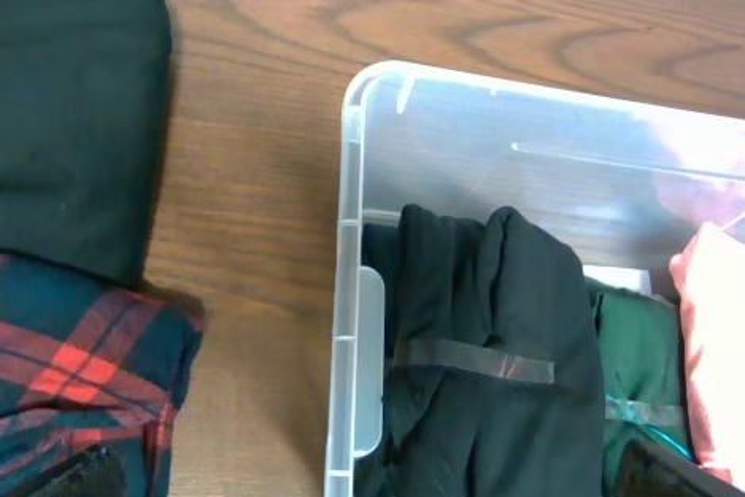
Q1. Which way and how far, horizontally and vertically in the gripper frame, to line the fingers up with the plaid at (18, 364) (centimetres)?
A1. left: 17.0 cm / down: 7.5 cm

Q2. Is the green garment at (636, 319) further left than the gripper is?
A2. nope

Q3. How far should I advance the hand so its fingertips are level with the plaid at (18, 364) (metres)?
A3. around 0.140 m

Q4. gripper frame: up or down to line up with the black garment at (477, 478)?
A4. down

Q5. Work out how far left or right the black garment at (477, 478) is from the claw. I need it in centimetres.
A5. right: 5.4 cm

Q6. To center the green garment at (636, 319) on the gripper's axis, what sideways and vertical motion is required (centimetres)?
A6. right: 16.7 cm / down: 8.2 cm

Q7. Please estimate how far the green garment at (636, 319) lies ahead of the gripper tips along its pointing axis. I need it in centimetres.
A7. around 19.9 cm

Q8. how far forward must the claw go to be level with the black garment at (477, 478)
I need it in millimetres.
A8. around 101 mm

